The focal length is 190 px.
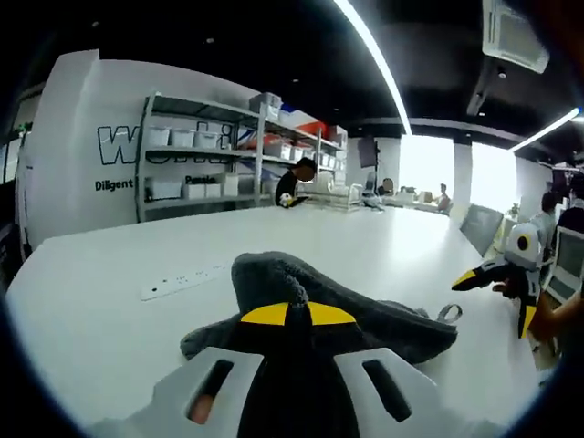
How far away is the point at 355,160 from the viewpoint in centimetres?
528.9

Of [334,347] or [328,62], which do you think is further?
[328,62]

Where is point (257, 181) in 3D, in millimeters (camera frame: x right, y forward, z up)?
(-494, 2437, 475)

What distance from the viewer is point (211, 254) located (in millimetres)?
433

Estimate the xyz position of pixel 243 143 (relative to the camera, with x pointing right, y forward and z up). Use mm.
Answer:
(-837, 2832, 1175)

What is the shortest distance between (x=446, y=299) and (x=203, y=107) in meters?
2.518

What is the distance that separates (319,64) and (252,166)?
6.545ft

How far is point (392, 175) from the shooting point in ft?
16.690

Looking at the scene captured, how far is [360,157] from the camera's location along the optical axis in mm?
2330

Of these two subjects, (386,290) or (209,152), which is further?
(209,152)

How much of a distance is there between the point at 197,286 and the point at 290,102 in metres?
4.117

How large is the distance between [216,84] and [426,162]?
5378mm

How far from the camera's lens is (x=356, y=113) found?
419.1 centimetres

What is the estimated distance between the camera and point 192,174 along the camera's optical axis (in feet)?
7.503

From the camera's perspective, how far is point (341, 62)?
2.148m

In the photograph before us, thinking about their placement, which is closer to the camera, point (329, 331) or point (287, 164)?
point (329, 331)

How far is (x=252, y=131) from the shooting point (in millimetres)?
2933
